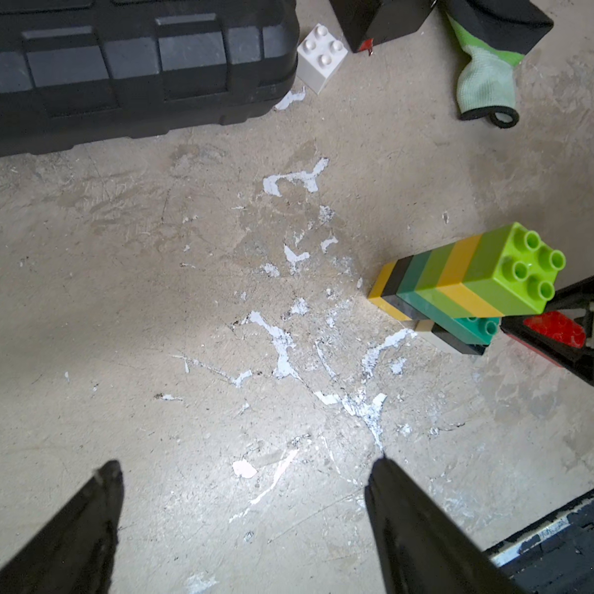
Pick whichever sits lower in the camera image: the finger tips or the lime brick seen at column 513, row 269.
the finger tips
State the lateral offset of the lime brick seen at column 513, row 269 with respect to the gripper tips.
122 mm to the right
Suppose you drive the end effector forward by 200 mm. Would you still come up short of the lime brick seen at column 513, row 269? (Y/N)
N
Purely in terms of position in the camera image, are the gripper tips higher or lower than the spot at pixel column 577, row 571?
higher
